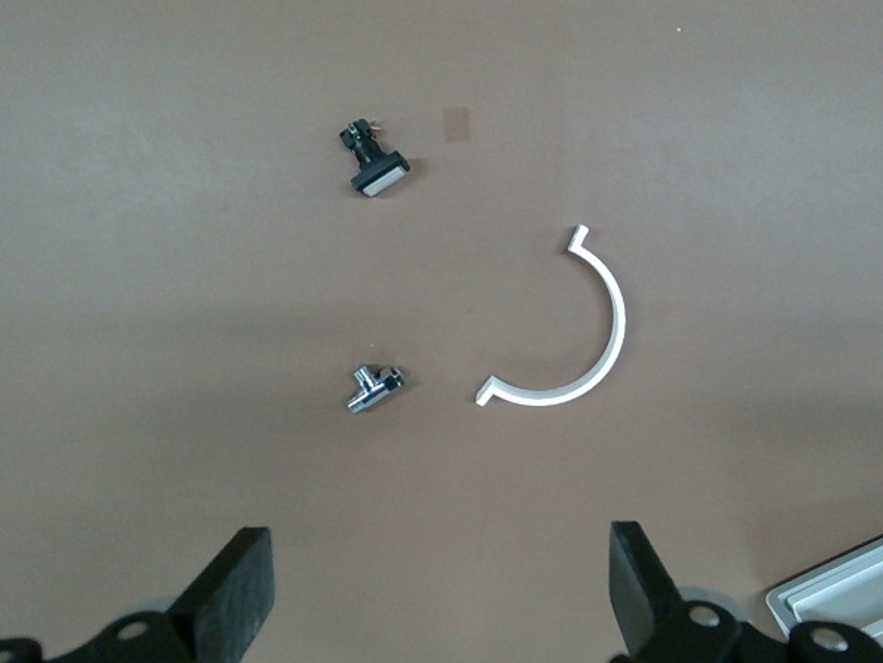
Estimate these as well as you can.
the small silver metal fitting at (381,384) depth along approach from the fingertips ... 0.386 metres.
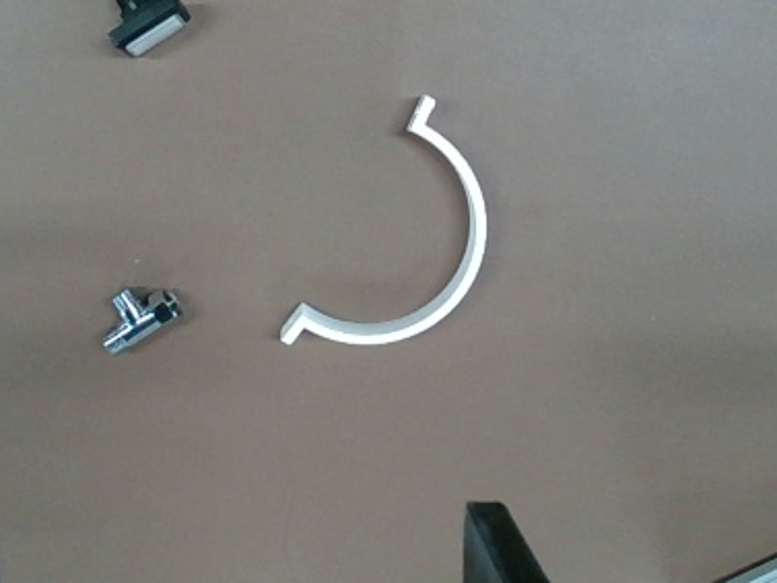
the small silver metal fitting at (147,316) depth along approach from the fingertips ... 0.389 metres.
